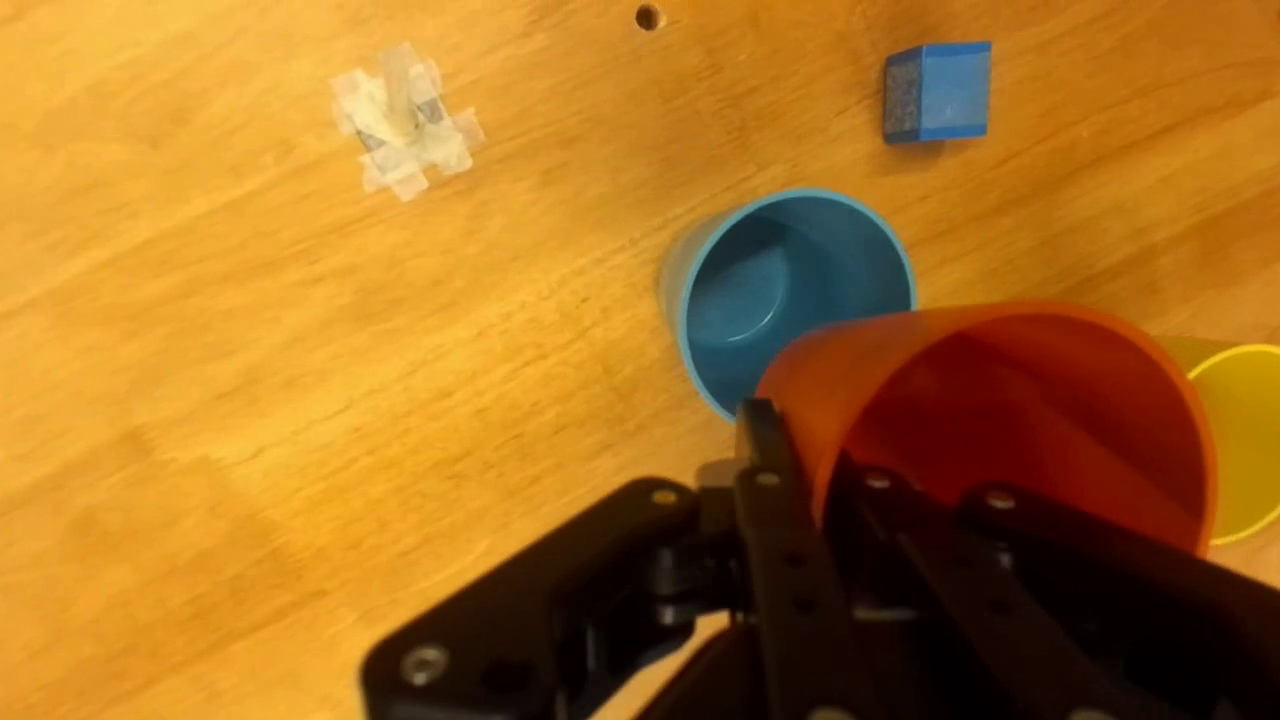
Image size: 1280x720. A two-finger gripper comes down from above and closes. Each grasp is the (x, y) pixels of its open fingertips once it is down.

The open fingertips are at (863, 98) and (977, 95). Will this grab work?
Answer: Yes

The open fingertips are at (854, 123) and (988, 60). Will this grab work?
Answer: Yes

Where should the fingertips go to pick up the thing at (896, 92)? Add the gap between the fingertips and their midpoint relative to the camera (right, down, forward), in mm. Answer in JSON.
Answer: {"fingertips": [[858, 21], [982, 161]], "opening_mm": 79, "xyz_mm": [112, -108, 294]}

